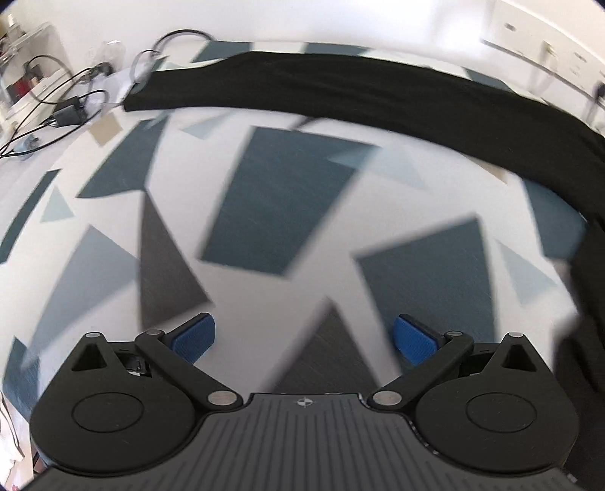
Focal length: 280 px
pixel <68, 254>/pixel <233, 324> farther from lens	Pixel <68, 254>.
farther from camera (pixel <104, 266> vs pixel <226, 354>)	Pixel <104, 266>.
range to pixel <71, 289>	17.1 cm.
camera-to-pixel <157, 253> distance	18.3 cm.
